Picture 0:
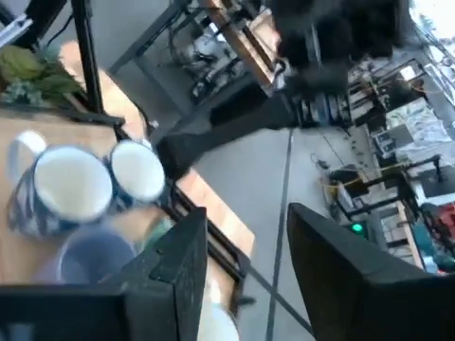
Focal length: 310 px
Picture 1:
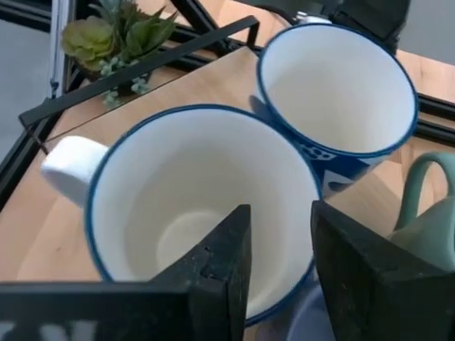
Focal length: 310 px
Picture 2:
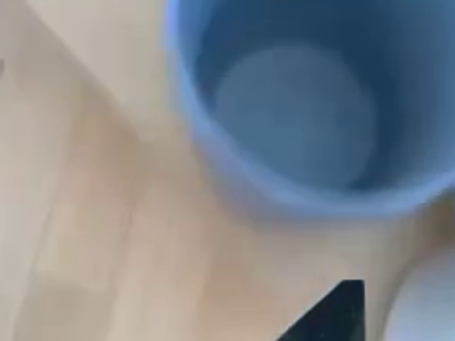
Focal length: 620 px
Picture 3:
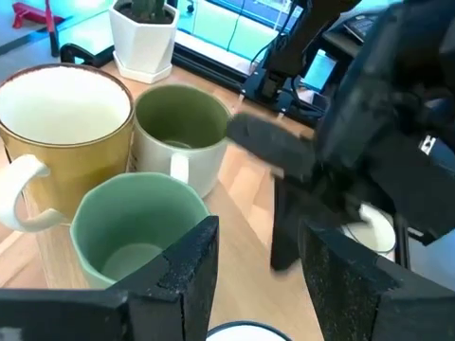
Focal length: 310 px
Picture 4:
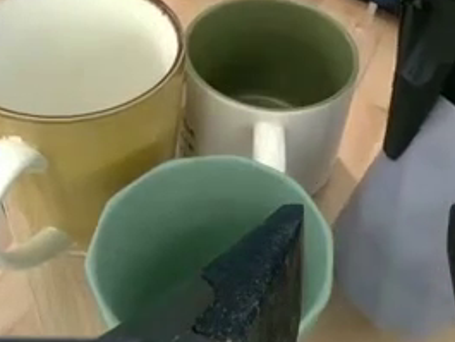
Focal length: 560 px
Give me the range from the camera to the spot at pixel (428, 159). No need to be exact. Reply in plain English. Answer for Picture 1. It's roughly 0.2 m from the lens.
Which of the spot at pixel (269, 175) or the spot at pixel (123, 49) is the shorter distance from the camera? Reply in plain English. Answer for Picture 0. The spot at pixel (123, 49) is nearer.
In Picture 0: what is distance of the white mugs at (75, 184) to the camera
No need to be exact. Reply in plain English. The depth is 0.3 m.
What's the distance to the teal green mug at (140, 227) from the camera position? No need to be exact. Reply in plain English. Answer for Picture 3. The teal green mug at (140, 227) sits about 0.3 m away.
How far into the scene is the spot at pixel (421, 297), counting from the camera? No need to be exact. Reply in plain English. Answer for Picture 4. Its depth is about 0.3 m.
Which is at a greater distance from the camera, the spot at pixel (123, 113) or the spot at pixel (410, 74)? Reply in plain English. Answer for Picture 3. The spot at pixel (123, 113) is more distant.
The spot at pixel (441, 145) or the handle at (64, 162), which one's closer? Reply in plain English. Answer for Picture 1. It's the handle at (64, 162).
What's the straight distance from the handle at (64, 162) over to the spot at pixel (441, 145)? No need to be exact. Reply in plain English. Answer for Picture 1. About 0.5 m apart.
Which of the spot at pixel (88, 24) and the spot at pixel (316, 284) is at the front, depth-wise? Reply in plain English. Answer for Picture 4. Closer: the spot at pixel (316, 284)
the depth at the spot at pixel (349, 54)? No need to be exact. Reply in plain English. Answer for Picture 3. Estimated at 1.0 m.
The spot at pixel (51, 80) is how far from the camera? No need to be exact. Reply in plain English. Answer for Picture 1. Roughly 0.4 m from the viewpoint.
